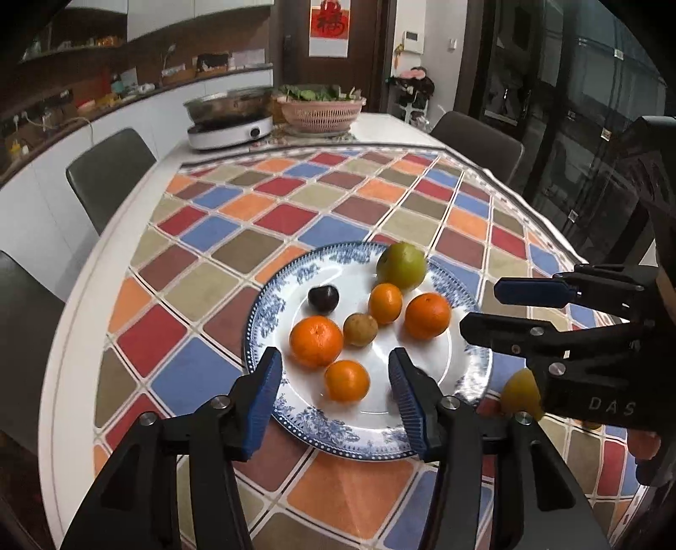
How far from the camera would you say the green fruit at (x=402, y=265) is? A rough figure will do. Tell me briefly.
The camera is 23 centimeters from the green fruit at (x=402, y=265).
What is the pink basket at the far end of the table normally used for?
It is normally used for holding, washing or draining vegetables and other produce.
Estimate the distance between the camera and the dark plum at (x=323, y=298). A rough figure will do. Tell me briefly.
The camera is 22 centimeters from the dark plum at (x=323, y=298).
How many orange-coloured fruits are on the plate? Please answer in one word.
Four
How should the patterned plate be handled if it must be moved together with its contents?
It should be kept level and held securely by its rim so that nothing rolls off.
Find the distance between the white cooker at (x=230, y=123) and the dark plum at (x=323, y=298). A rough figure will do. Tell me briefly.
The distance is about 59 centimeters.
